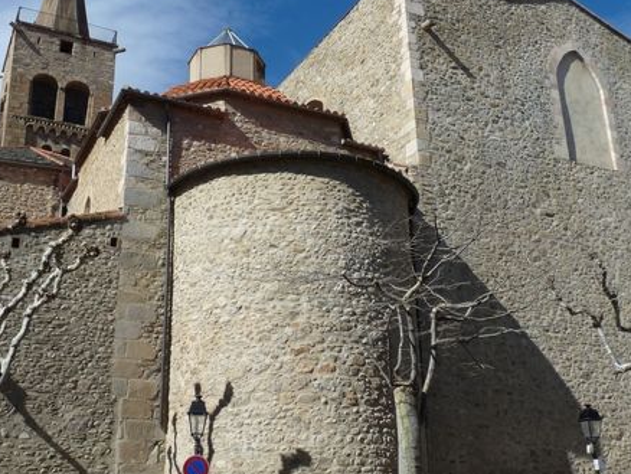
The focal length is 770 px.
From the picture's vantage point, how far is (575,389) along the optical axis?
16.2 metres

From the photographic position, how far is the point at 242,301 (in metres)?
12.1

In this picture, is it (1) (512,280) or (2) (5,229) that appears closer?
(2) (5,229)

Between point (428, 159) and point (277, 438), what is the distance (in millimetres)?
7557

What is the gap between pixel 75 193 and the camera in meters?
19.1

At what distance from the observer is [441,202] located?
1618cm

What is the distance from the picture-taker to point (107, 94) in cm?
3147

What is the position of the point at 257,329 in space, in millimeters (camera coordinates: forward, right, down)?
(11879, -897, 1414)

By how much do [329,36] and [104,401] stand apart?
41.1 feet

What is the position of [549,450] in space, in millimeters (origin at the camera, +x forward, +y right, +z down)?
(15266, 4571, 4165)

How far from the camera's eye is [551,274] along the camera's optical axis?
17.1 metres

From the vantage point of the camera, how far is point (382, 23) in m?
18.5

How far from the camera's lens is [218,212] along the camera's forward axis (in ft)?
42.7

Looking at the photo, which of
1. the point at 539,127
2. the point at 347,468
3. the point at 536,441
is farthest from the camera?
the point at 539,127

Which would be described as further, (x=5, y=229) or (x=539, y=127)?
(x=539, y=127)

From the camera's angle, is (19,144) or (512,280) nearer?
(512,280)

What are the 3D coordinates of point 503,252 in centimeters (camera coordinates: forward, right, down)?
(1659, 400, 34)

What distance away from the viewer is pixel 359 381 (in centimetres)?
1162

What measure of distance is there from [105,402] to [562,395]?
917cm

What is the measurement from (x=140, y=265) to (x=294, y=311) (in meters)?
3.19

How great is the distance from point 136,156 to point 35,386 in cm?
452

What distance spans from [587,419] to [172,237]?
24.5 ft

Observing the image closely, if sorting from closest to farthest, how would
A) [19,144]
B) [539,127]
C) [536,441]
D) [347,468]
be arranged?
[347,468], [536,441], [539,127], [19,144]
